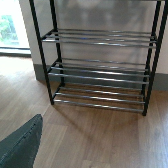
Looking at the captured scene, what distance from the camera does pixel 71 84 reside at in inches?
41.06

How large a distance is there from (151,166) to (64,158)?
12.93 inches

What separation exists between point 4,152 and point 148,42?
2.244ft

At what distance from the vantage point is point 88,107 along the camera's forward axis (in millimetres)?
874

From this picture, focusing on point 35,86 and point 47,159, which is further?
point 35,86

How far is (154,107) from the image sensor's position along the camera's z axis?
2.724 ft

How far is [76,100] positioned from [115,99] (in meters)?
0.217

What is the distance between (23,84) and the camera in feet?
3.659

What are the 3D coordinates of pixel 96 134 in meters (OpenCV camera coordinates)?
(0.057, 0.225, 0.722)

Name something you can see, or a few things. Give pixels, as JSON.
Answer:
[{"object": "rack", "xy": [100, 44]}]

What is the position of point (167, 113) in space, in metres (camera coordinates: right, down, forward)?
(0.420, 0.148, 0.788)

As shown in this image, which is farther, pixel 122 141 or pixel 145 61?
pixel 145 61

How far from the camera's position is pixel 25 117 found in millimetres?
851

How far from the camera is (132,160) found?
60.8 centimetres

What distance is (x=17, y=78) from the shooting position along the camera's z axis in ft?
3.870

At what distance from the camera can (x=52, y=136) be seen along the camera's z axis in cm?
73.2

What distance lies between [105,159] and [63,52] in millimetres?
647
